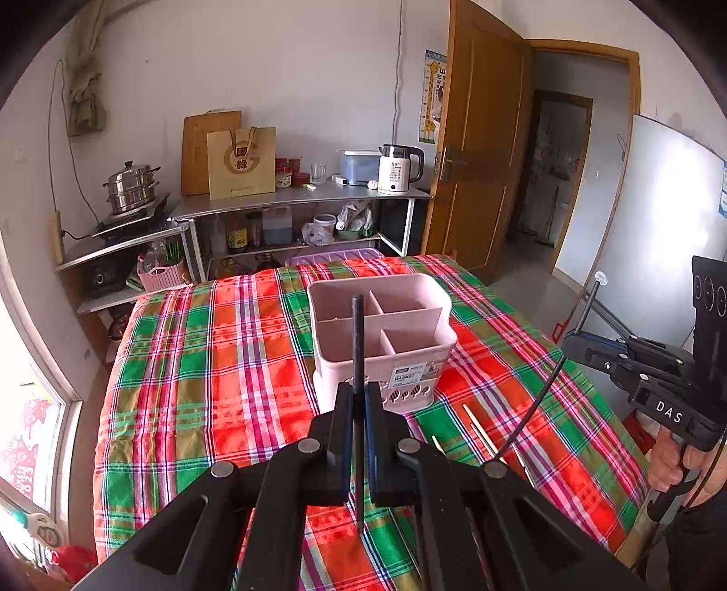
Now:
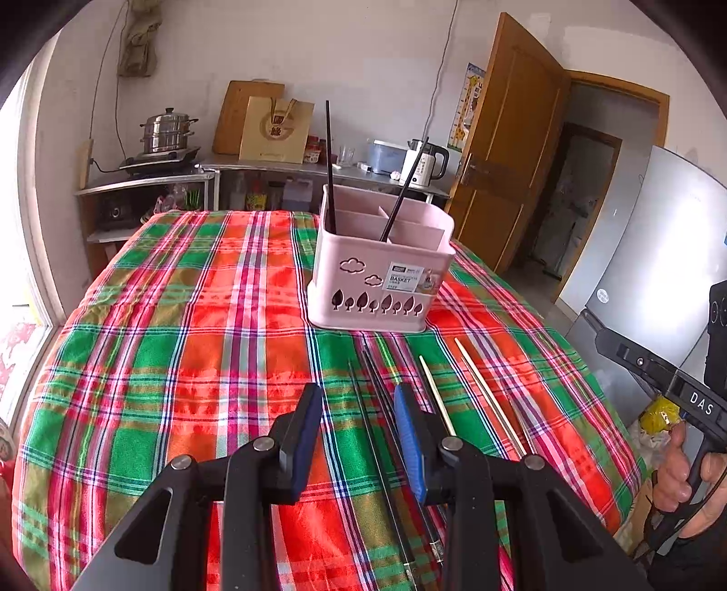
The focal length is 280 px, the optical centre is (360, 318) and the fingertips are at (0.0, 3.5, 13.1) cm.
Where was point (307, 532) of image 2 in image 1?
out of view
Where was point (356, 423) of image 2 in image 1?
[385, 520]
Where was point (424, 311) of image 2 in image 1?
[432, 388]
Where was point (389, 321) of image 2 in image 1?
[399, 407]
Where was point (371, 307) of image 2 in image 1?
[380, 401]
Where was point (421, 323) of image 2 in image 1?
[430, 398]
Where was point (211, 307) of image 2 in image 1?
[229, 429]
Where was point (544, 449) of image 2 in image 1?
[551, 495]
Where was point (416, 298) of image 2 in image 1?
[422, 384]
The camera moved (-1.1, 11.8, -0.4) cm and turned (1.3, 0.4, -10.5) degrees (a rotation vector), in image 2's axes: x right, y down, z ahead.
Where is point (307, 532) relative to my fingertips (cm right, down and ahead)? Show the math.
Match in image 1: out of view, so can't triangulate
Depth: about 14.3 cm
Right of the camera: about -3.5 cm
Down from the camera: about 14.2 cm
From the fingertips = (right, down, depth) - fingertips = (-3.5, 14.2, 14.3) - (0.0, 3.5, 13.1) = (-3.5, 10.7, 1.2) cm
Would closing now pinch that exact spot? no
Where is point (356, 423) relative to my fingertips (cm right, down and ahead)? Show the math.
Match in image 1: (385, 520)
Lens distortion: too large to triangulate
Depth: about 22.4 cm
Right of the camera: about -0.4 cm
Down from the camera: about 8.9 cm
From the fingertips = (right, down, depth) - fingertips = (-0.4, 8.9, 22.4) - (0.0, 3.5, 13.1) = (-0.4, 5.4, 9.3) cm
Would closing now pinch that exact spot? no
